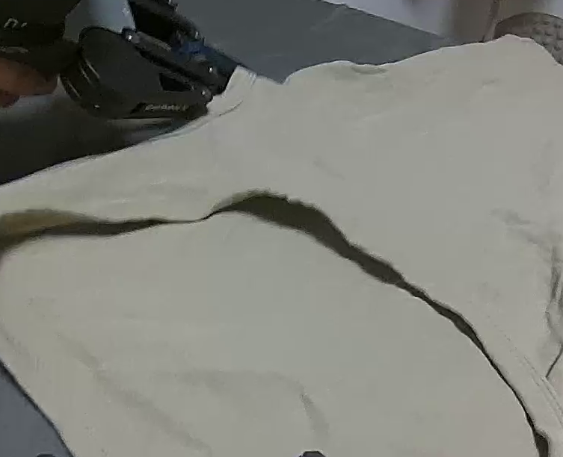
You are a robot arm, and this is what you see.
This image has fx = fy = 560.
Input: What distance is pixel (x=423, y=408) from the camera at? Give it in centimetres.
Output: 16.5 centimetres
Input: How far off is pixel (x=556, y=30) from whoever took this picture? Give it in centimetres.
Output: 142.2 centimetres
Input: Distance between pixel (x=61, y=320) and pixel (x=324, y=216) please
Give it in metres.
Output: 0.118 metres
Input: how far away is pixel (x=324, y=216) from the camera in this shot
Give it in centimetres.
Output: 24.3 centimetres
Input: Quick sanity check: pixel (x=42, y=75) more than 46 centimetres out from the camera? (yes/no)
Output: no
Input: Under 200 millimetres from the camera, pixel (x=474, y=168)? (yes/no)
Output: no
